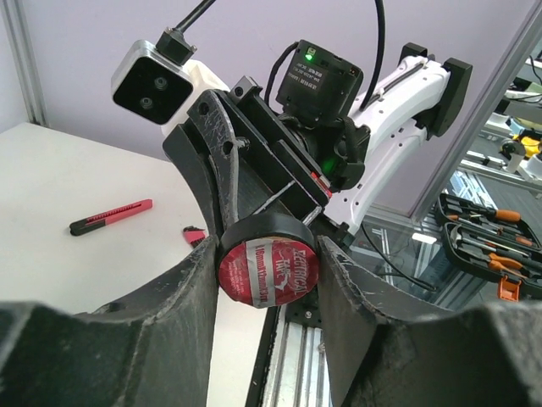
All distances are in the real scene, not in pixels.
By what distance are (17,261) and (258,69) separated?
567 millimetres

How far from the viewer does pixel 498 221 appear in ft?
2.854

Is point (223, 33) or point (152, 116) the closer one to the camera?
point (152, 116)

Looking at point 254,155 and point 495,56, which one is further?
point 495,56

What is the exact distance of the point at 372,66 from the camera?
671 millimetres

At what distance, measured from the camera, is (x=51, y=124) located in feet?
2.862

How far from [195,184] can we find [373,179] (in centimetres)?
36.1

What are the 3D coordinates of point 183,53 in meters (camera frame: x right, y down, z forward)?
(-0.060, -0.099, 0.217)

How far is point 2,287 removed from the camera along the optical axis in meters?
0.475

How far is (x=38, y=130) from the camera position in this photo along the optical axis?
0.808m

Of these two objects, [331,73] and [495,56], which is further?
[495,56]

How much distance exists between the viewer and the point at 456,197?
914 millimetres

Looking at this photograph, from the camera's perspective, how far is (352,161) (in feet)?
1.066

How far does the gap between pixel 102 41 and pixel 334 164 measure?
0.683 meters

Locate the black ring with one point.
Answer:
(268, 259)

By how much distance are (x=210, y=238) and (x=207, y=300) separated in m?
0.036

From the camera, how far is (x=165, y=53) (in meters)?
0.212

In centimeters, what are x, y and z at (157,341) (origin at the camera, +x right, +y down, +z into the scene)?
(-2.3, 2.7, 6.5)
